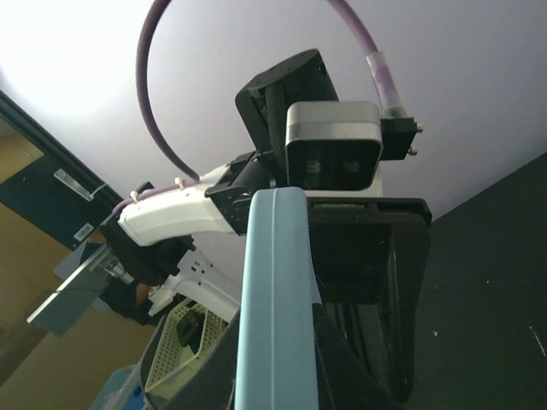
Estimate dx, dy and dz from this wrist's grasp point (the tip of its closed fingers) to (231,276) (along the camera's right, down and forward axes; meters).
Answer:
(-0.107, 0.155, 0.800)

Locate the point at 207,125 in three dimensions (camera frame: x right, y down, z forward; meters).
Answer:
(-0.132, -0.170, 0.703)

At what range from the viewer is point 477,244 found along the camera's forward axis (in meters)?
0.576

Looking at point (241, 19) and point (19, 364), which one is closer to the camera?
point (241, 19)

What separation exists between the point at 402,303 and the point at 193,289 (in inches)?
15.23

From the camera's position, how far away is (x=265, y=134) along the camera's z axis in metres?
0.259

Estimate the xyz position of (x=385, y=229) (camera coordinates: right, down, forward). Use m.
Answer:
(0.061, 0.012, 0.179)

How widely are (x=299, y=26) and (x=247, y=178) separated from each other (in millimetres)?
445

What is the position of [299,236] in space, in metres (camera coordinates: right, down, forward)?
(0.007, 0.007, 0.078)

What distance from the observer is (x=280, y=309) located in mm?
64

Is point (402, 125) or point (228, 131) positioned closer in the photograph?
point (402, 125)

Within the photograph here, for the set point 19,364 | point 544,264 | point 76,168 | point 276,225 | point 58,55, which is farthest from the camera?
point 19,364

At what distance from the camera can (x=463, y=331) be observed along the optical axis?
1.580 feet

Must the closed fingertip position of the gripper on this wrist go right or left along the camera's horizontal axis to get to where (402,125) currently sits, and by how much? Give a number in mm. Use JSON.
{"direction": "right", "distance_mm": 57}

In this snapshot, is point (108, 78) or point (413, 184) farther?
point (413, 184)

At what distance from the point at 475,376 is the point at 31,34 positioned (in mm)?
943

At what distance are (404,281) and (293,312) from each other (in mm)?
112

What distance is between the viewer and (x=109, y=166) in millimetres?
764

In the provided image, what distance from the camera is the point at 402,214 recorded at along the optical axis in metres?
0.185

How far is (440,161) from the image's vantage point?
712 millimetres

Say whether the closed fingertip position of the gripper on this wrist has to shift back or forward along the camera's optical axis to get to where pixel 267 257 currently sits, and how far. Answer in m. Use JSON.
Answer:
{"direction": "back", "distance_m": 0.022}

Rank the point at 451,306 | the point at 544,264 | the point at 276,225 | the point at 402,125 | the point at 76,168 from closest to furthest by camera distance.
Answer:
the point at 276,225, the point at 402,125, the point at 544,264, the point at 451,306, the point at 76,168

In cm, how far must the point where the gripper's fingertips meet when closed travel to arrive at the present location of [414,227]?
10.8

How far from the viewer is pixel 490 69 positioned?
62.6 cm

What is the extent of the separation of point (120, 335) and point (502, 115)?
3.269m

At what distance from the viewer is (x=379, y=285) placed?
20.3cm

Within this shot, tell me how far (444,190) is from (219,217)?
597 mm
